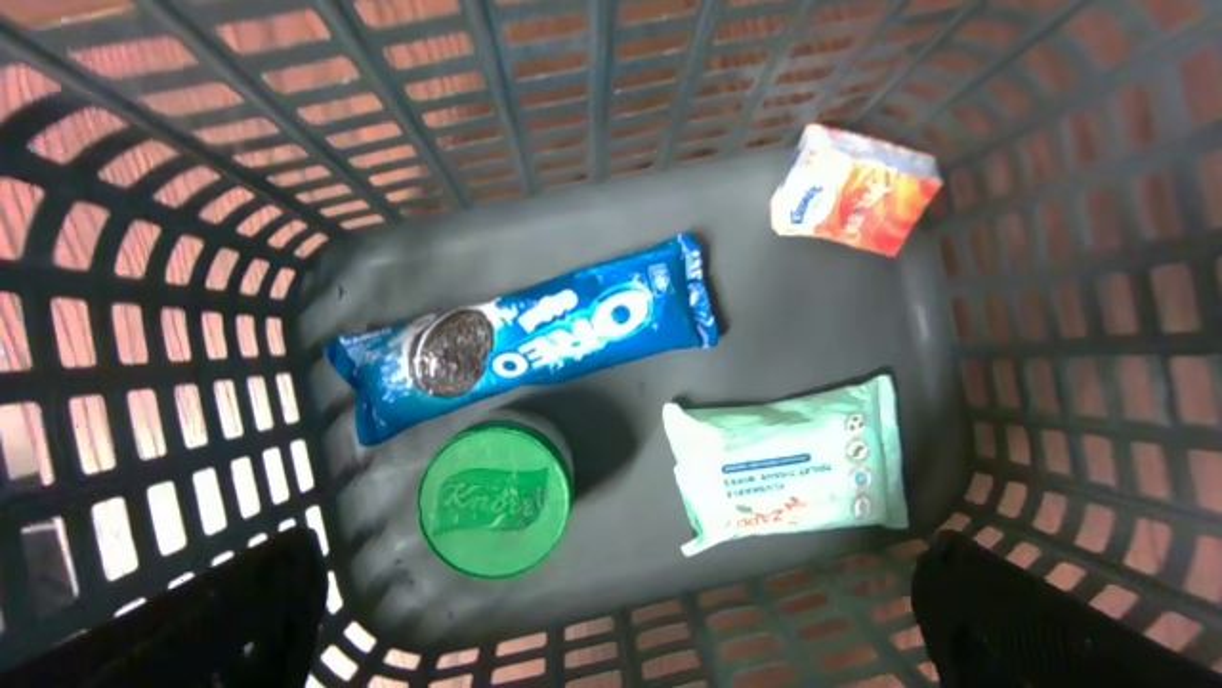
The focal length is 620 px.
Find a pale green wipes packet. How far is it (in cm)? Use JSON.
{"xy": [789, 461], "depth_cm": 33.2}
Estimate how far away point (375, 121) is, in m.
0.22
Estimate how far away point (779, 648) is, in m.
0.28
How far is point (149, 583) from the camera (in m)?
0.21
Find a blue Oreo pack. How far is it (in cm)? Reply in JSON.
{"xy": [524, 339], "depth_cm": 32.3}
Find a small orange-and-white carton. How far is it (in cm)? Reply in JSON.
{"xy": [860, 192], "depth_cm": 32.6}
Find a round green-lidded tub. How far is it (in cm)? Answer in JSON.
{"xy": [493, 501], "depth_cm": 26.4}
